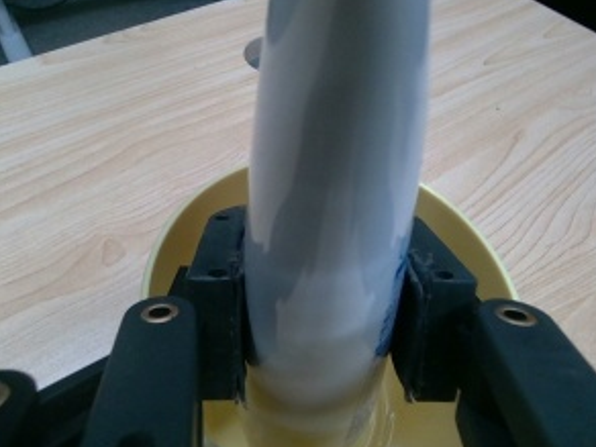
> Check whether the distance from the camera to the tall white plastic tube near x=339, y=178 is below 0.031 metres. Yes or no?
no
> Can you tell how far the point at x=445, y=131 is from the camera in m? Just the number.
0.291
> Compute the norm of the vector from the tall white plastic tube near x=339, y=178 to the point at x=445, y=131. Give it in m. Just the number.
0.254
> The point at x=505, y=76 is how far from the point at x=266, y=229 in m? Just the number.
0.328
